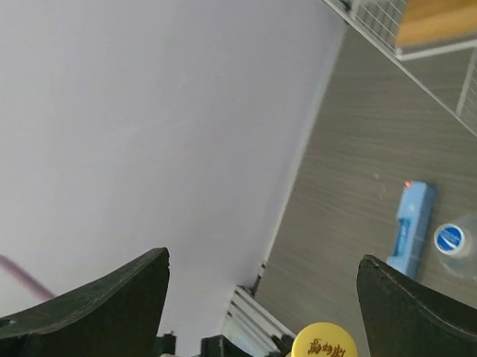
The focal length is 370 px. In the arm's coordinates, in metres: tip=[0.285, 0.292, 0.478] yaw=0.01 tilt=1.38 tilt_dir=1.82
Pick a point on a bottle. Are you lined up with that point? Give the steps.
Bottle: pixel (475, 247)
Going straight down, the gripper lands: right of the picture
Gap right in the picture ≈ -0.019 m
Gap up in the picture ≈ 0.068 m
Picture right, in the arm's axes = (cos(yaw), sin(yaw)) = (cos(0.01), sin(0.01)) = (1.000, 0.010)
Picture up, in the arm's axes = (-sin(yaw), cos(yaw)) = (-0.010, 1.000)
Move = gap right × picture right + gap up × picture up = -0.019 × (1.000, 0.010) + 0.068 × (-0.010, 1.000) = (-0.020, 0.068) m
New position = tip + move = (0.285, 0.292) + (-0.020, 0.068) = (0.265, 0.360) m
Length of the move = √((-0.020)² + 0.068²) = 0.071 m
Lined up (within 0.02 m)? 0.071 ≥ 0.02, so no
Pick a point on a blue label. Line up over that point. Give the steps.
Blue label: pixel (450, 236)
Going straight down, the gripper lands: right of the picture
Gap right in the picture ≈ -0.032 m
Gap up in the picture ≈ 0.079 m
Picture right, in the arm's axes = (cos(yaw), sin(yaw)) = (cos(0.01), sin(0.01)) = (1.000, 0.010)
Picture up, in the arm's axes = (-sin(yaw), cos(yaw)) = (-0.010, 1.000)
Move = gap right × picture right + gap up × picture up = -0.032 × (1.000, 0.010) + 0.079 × (-0.010, 1.000) = (-0.033, 0.079) m
New position = tip + move = (0.285, 0.292) + (-0.033, 0.079) = (0.252, 0.371) m
Length of the move = √((-0.033)² + 0.079²) = 0.086 m
Lined up already (within 0.02 m)? 0.086 ≥ 0.02, so no
